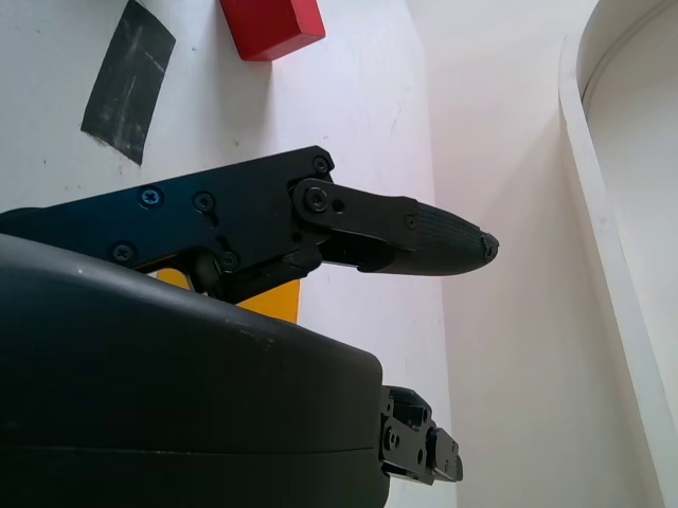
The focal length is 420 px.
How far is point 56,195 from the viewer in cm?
15.4

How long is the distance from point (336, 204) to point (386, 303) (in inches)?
12.75

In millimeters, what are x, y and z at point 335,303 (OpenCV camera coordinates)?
(-10, 37, 325)

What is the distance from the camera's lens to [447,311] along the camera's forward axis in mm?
581

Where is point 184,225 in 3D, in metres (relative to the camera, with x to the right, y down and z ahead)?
(-0.031, -0.005, 0.078)

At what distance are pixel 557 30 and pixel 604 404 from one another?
0.572 m

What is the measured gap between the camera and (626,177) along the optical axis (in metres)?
0.568

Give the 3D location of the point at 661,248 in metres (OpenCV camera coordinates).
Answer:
(0.395, -0.009, 0.520)

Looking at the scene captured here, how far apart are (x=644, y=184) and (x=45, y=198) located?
653 millimetres

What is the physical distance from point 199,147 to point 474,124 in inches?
21.89

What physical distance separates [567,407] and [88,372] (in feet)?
1.763

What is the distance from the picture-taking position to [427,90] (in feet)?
2.445

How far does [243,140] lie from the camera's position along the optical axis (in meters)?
0.262

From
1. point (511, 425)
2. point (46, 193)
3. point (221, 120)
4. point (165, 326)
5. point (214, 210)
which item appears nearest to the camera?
point (165, 326)

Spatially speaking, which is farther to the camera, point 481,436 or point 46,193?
point 481,436

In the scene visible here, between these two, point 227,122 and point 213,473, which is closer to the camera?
point 213,473

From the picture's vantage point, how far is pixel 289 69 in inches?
13.07

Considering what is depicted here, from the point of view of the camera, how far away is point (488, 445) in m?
0.500

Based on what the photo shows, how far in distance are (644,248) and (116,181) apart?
23.41 inches

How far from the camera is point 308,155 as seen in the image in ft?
0.318

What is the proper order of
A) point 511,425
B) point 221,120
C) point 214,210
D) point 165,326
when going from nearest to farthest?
point 165,326 → point 214,210 → point 221,120 → point 511,425

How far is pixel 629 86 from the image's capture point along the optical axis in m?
0.608

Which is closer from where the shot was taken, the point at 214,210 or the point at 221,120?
the point at 214,210
